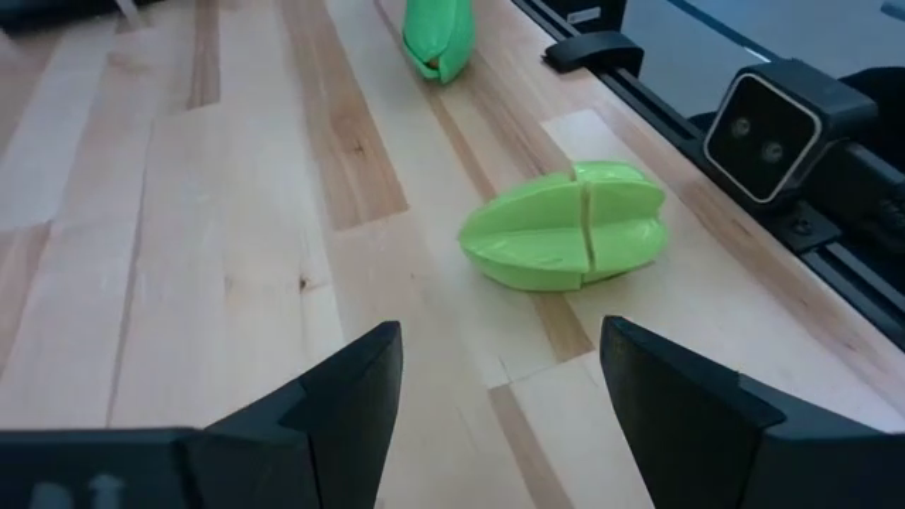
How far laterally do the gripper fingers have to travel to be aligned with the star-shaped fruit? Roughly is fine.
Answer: About 30 mm to the right, I think.
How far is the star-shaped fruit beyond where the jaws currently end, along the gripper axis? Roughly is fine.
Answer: Approximately 68 mm.
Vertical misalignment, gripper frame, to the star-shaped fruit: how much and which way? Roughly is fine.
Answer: I'd say 6 mm up.
